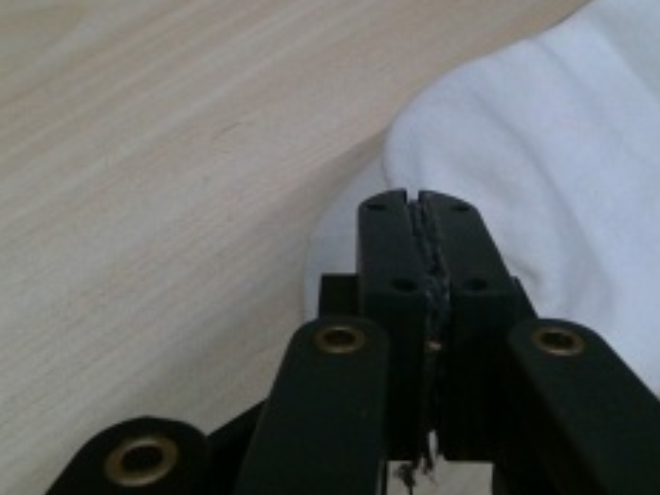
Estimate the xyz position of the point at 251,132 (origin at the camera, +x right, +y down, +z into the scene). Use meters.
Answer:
(-0.021, -0.031, 0.166)

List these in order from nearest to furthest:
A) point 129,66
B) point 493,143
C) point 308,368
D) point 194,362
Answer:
1. point 308,368
2. point 493,143
3. point 194,362
4. point 129,66

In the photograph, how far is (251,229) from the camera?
154 mm

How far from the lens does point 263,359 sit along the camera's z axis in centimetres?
14.1

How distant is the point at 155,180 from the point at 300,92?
0.158 ft

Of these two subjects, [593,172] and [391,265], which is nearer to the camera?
[391,265]

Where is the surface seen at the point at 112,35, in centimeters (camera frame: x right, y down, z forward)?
(-6.2, -6.0, 17.5)

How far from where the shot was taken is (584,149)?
136mm

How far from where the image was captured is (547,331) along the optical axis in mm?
71

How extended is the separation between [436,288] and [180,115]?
109mm

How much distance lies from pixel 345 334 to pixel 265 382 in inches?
2.80

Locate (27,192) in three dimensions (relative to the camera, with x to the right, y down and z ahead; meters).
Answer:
(-0.073, -0.014, 0.151)

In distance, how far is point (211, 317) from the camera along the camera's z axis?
0.143 meters

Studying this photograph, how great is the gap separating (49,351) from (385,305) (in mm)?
91

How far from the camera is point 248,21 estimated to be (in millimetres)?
183

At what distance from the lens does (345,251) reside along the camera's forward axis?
0.487 feet

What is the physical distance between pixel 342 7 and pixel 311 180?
0.066 m

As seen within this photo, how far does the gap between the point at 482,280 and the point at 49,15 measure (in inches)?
6.15

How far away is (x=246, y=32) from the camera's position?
7.14 inches

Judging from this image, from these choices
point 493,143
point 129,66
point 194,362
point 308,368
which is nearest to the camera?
point 308,368

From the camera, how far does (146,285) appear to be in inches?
5.70

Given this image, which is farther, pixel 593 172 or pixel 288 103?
pixel 288 103

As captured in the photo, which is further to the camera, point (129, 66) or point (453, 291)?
point (129, 66)
